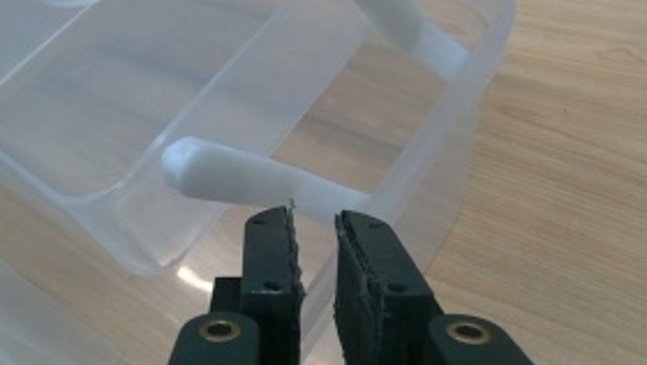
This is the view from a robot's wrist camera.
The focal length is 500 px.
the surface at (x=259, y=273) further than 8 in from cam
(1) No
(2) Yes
1

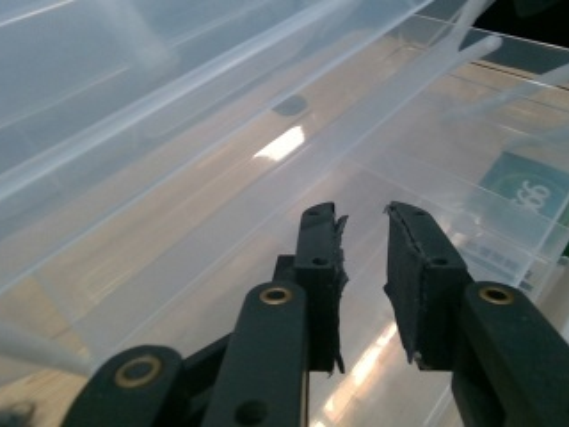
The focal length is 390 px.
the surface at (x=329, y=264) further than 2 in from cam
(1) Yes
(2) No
1

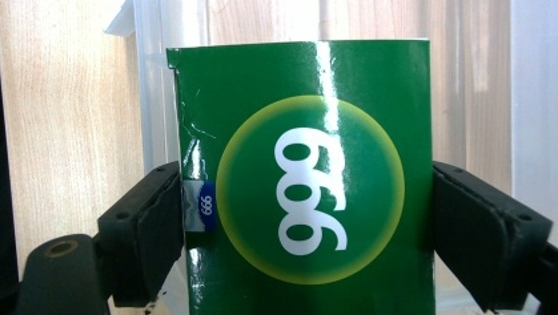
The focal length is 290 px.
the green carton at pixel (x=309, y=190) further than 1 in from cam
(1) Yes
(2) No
1

